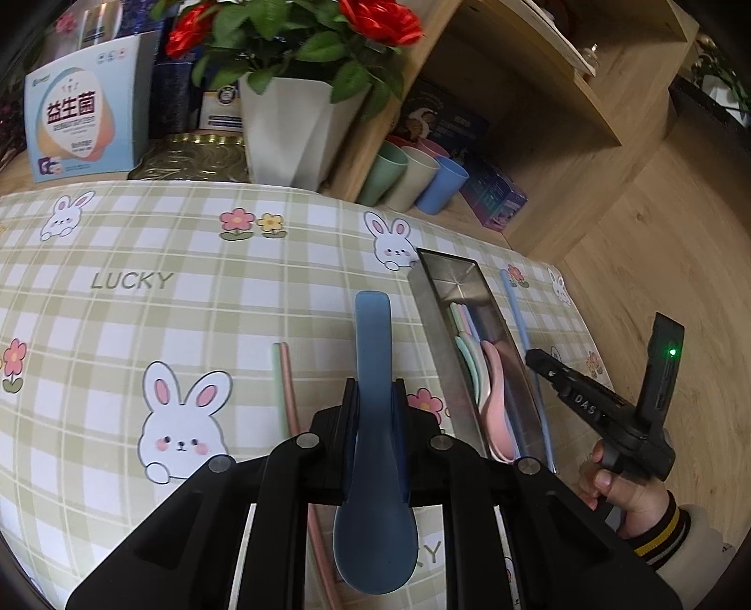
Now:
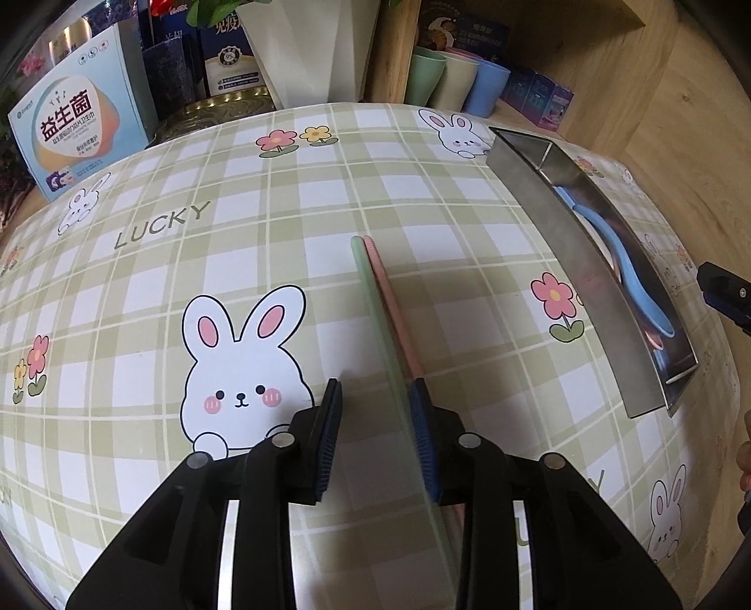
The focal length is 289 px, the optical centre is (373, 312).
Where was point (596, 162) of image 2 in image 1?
[528, 270]
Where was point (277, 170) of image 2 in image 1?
[230, 257]
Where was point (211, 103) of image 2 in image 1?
[197, 139]
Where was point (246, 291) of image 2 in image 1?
[191, 367]
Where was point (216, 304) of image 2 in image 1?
[169, 372]
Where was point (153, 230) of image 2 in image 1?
[125, 284]
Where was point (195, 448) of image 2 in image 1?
[147, 472]
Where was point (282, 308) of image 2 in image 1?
[215, 387]
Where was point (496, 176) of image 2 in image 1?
[411, 292]
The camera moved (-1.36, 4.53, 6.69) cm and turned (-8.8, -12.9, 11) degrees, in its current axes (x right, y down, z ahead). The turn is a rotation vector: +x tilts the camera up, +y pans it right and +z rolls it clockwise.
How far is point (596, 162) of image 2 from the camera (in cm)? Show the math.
Match in image 1: (528, 270)
Lens distortion: too large to triangulate
Depth ≈ 35.6 cm
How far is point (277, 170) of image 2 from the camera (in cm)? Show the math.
Match in image 1: (230, 257)
Lens distortion: too large to triangulate
Depth ≈ 21.3 cm
